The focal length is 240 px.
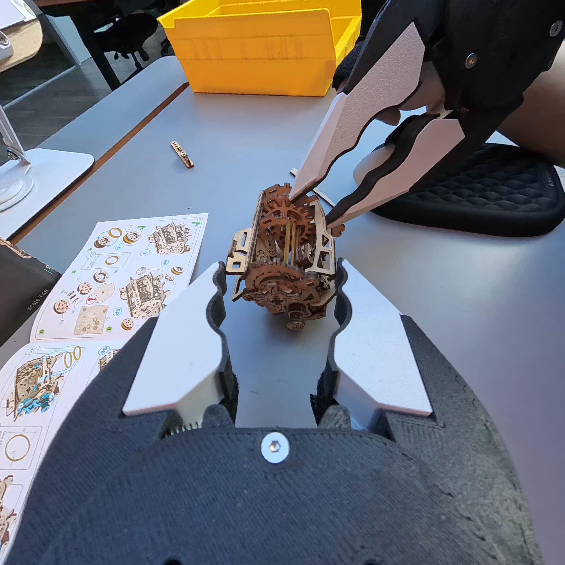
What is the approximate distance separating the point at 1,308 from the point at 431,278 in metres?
0.38

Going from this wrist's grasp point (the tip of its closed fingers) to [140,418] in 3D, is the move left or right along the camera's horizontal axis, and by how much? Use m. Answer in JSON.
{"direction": "left", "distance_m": 0.035}

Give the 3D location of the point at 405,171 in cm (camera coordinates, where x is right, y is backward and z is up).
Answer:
(8.0, -15.3, 7.2)

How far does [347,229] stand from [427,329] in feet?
0.39

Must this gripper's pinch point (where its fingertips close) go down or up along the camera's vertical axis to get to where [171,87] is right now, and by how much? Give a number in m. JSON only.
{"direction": "up", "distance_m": 0.391}

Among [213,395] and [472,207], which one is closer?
[213,395]

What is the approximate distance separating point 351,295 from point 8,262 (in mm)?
286

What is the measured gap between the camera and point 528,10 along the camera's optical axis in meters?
0.12

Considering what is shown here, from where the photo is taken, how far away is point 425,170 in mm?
154

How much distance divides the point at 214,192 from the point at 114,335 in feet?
0.64

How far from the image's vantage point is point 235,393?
0.17m

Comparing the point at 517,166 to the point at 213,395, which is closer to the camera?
the point at 213,395

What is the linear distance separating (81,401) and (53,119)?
3.63 meters

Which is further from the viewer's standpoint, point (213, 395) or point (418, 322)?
point (418, 322)

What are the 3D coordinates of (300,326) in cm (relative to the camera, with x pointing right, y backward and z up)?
(1.3, -17.0, -3.2)

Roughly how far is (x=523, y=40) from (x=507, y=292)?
0.16 m

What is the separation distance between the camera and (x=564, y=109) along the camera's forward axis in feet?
0.68

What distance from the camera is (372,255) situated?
0.742ft

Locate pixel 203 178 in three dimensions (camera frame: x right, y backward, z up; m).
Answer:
(-0.106, -0.319, 0.140)

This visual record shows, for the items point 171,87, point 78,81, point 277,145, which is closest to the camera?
point 277,145

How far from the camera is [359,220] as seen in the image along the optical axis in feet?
0.82

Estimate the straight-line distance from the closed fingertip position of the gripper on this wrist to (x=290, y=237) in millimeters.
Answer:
20

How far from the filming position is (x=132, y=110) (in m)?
0.46

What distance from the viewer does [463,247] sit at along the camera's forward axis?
220 mm

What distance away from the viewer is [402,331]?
0.08 meters

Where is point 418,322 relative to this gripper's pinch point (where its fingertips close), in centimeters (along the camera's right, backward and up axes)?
(10.9, -3.5, -4.6)

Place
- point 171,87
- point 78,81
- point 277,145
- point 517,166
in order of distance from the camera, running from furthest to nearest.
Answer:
1. point 78,81
2. point 171,87
3. point 277,145
4. point 517,166
